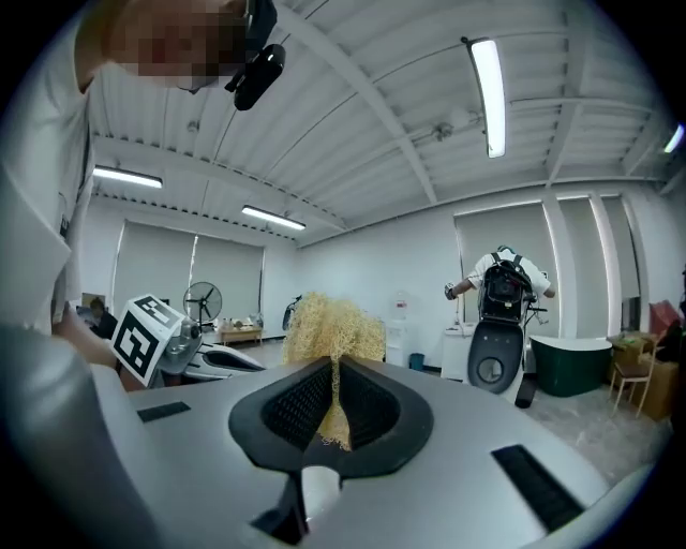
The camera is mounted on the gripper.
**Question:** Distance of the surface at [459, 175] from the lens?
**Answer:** 1.7 m.

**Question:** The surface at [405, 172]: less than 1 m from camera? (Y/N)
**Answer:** N.

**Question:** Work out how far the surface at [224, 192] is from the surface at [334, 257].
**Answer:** 2.4 m.

